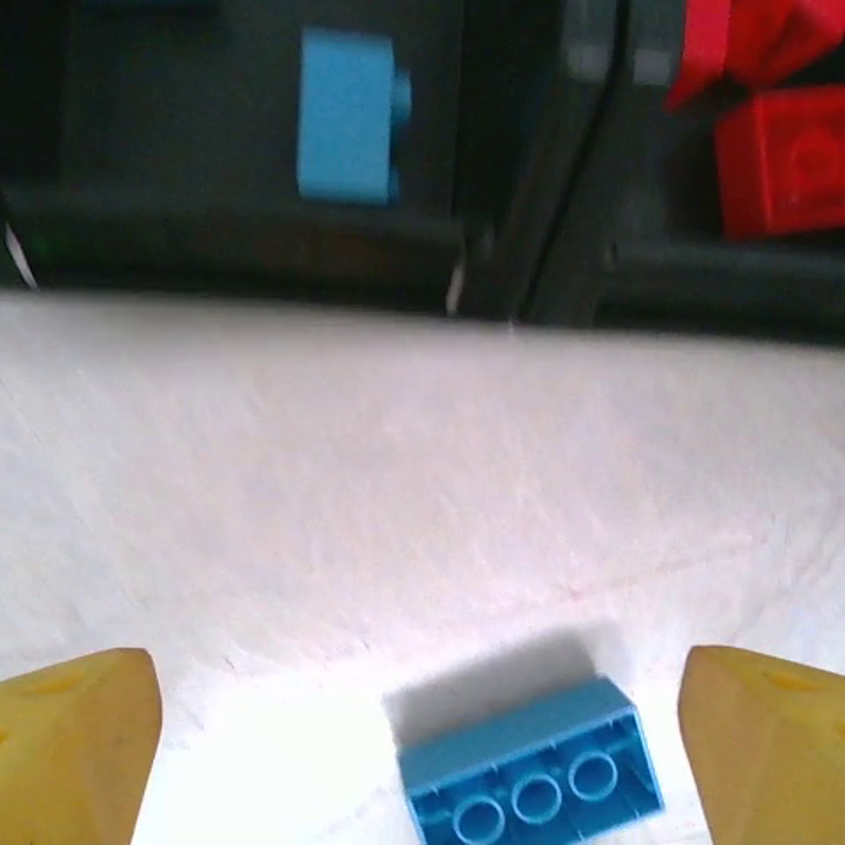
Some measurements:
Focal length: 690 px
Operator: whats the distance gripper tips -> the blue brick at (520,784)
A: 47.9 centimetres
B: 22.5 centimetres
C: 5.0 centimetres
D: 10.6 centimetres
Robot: D
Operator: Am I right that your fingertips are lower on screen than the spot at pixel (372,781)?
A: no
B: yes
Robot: A
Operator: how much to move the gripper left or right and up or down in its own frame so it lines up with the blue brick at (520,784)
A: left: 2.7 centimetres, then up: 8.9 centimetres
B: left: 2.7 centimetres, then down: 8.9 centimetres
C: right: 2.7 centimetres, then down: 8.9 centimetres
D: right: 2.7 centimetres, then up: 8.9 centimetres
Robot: C
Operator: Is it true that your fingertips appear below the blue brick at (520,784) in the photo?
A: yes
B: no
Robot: B
